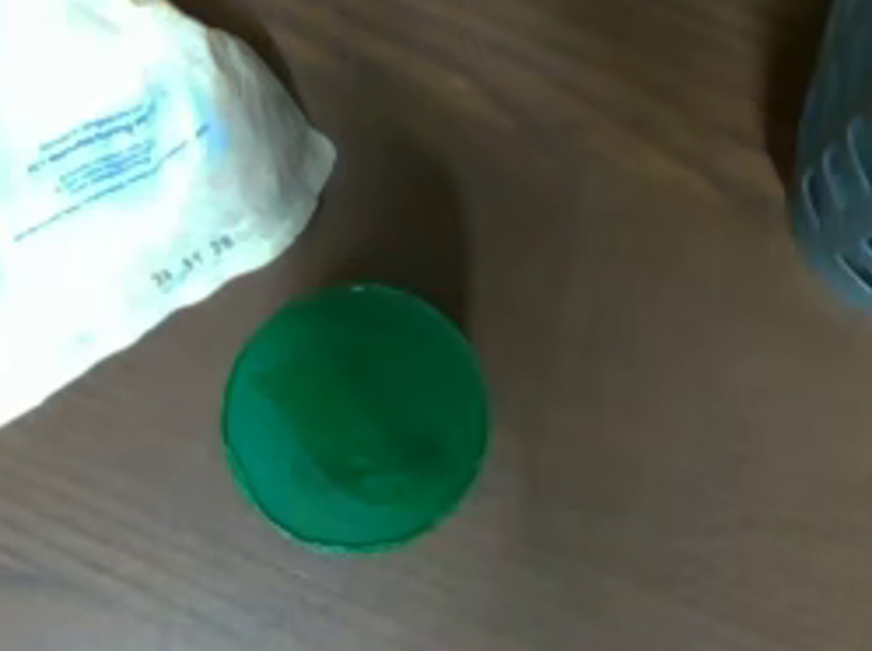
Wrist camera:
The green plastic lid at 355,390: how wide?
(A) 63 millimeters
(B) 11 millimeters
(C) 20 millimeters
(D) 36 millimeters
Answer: A
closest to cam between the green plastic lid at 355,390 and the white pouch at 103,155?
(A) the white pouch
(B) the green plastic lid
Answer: B
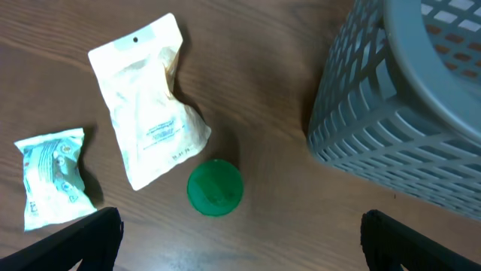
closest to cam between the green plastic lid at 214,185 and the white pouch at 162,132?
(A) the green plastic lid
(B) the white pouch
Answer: A
